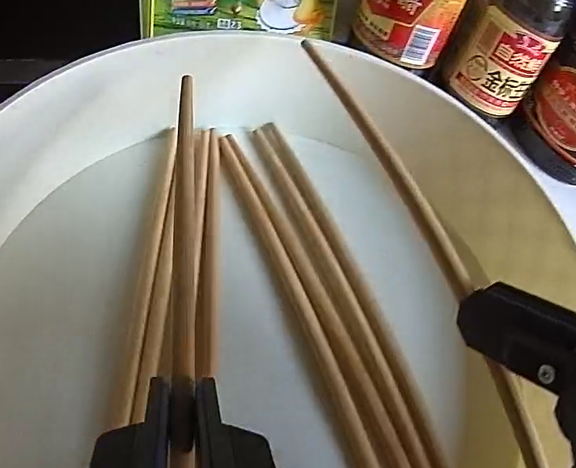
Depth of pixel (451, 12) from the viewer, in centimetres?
26.3 centimetres

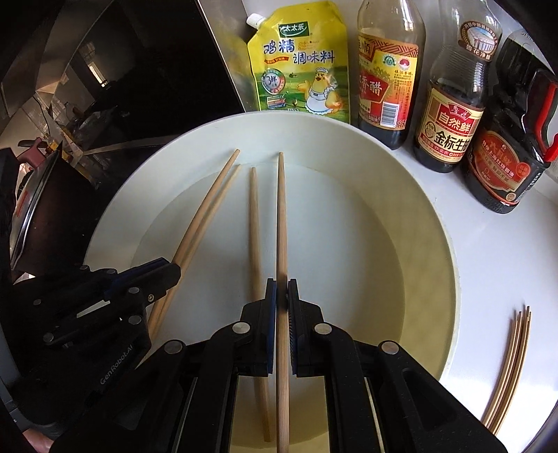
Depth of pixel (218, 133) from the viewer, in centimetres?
18.0 centimetres

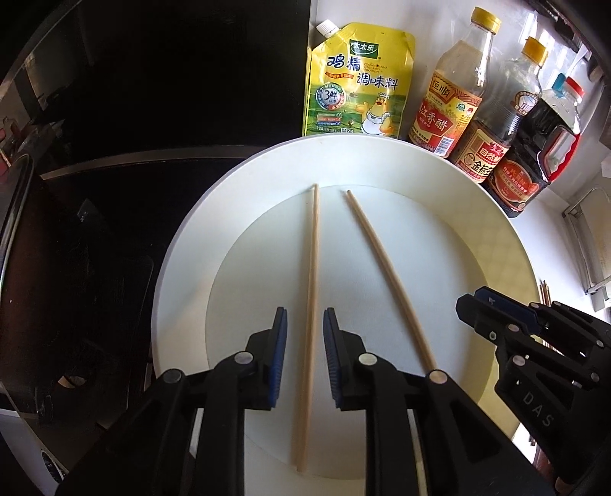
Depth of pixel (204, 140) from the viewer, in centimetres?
25.2 centimetres

